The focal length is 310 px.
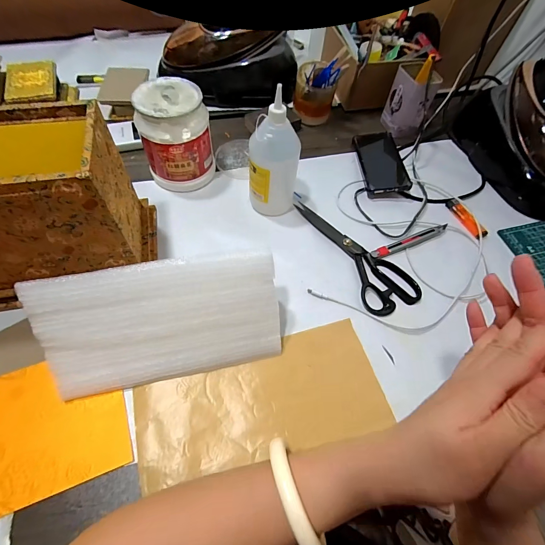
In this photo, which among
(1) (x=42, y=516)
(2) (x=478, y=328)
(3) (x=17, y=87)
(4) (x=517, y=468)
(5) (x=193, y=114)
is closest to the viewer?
(4) (x=517, y=468)

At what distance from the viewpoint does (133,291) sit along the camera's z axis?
1.128 feet

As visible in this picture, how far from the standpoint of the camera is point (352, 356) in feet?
1.389

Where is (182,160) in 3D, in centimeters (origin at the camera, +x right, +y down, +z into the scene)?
(-14.4, -17.8, 49.9)

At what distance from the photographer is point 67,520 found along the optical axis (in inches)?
12.63

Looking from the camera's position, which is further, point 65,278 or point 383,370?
point 383,370

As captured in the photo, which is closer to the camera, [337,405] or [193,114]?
[337,405]

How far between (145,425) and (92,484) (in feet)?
0.238

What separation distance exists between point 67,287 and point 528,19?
950 mm

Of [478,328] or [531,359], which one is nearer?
[531,359]

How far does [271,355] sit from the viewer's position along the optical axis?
0.413 m

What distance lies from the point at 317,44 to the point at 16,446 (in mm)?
956

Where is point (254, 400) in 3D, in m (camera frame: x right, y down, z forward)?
(-0.022, 0.158, 0.389)

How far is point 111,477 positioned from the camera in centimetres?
34.1

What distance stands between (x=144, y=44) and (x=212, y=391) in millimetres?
868

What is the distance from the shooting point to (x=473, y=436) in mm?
186

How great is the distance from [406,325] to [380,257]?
11.4 centimetres

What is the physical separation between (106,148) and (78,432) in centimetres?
32.9

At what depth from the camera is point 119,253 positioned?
1.312 ft

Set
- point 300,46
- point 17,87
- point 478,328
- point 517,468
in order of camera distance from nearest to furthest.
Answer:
point 517,468 → point 478,328 → point 17,87 → point 300,46

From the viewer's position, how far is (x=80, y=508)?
0.327m

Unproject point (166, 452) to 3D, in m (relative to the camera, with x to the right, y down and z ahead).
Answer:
(-0.121, 0.204, 0.356)

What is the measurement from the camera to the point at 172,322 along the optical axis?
36.9 centimetres
